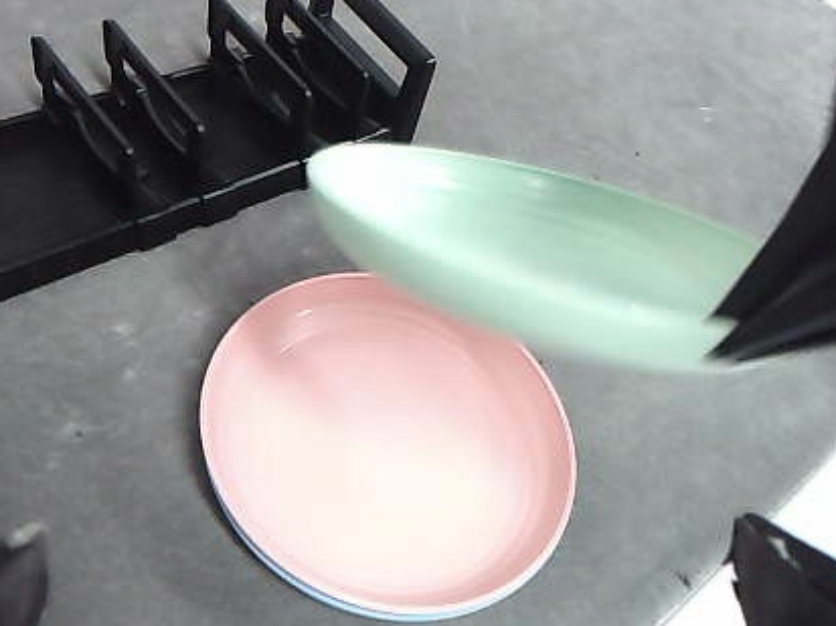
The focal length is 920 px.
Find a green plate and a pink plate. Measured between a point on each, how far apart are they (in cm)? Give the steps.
Green plate: pixel (612, 256), depth ≈ 38.2 cm
Pink plate: pixel (387, 442), depth ≈ 50.5 cm
Offset across the image ≈ 13.2 cm
Depth offset = 50.5 - 38.2 = 12.3 cm
Total distance = √(offset across the image² + depth offset²) = √(13.2² + 12.3²) = 18.0 cm
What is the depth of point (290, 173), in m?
0.595
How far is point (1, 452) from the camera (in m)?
0.455
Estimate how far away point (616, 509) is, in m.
0.521
